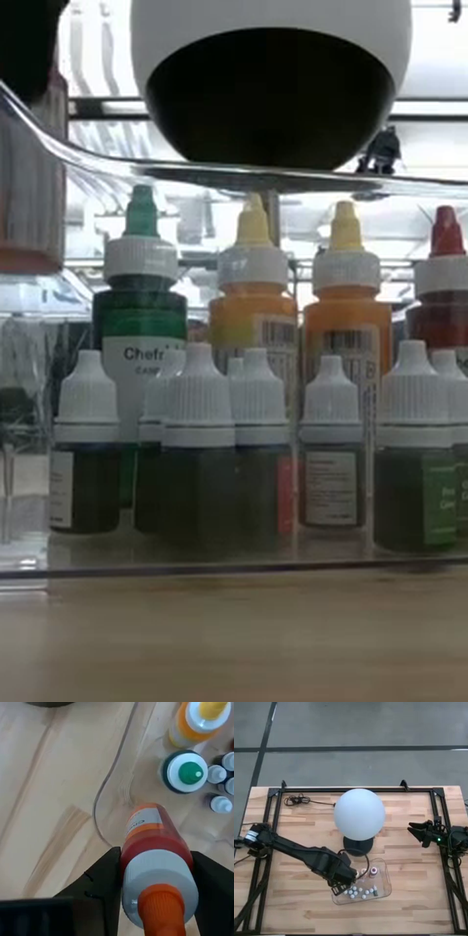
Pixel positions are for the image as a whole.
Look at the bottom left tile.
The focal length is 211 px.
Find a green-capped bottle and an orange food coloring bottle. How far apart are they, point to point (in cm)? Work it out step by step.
Green-capped bottle: at (185, 771), depth ≈ 14.8 cm
Orange food coloring bottle: at (153, 848), depth ≈ 9.0 cm
Difference across the image ≈ 5.4 cm
Depth difference = 14.8 - 9.0 = 5.8 cm
Distance = √(difference across the image² + depth difference²) = √(5.4² + 5.8²) = 7.9 cm
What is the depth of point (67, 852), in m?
0.270
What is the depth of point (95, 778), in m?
0.246
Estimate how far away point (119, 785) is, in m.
0.247
